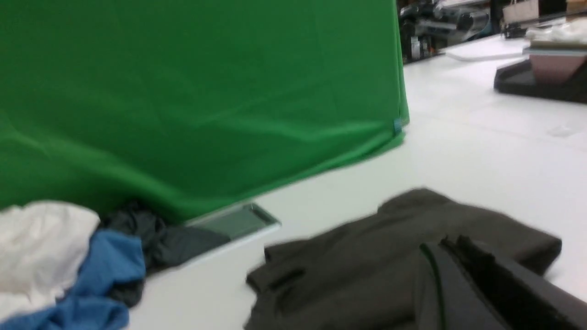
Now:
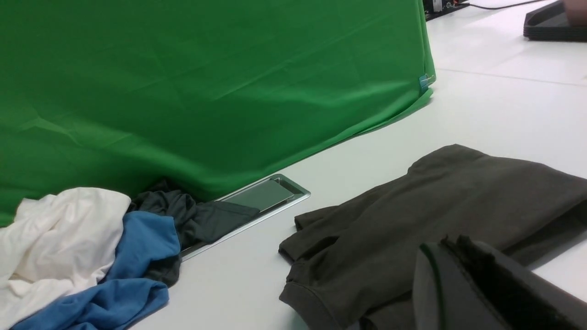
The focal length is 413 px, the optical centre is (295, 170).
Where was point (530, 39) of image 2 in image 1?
[499, 92]
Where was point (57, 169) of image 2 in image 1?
[26, 182]
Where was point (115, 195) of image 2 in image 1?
[84, 213]
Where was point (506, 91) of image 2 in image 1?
[474, 140]
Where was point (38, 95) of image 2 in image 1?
[16, 106]
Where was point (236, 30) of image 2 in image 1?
[222, 60]
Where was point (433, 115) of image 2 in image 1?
[404, 156]
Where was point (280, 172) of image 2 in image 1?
[254, 201]
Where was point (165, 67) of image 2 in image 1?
[148, 89]
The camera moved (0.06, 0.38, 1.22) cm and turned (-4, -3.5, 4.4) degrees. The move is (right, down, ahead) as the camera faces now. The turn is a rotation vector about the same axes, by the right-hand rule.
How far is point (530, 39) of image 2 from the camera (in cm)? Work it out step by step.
Same point in image 1: (499, 92)
Lens distortion: small
Corrected for the turn = (499, 92) rotated by (4, 3.5, -4.4) degrees = (527, 41)
Shift in x = 527 - 530 = -3 px, too small to triangulate
Depth by eye ≈ 112.7 cm
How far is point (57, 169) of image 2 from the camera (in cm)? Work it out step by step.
Same point in image 1: (26, 182)
Lens distortion: small
Corrected for the turn = (26, 182) rotated by (4, 3.5, -4.4) degrees = (61, 172)
Shift in x = 61 - 57 = 4 px, too small to triangulate
Depth by eye ≈ 59.4 cm
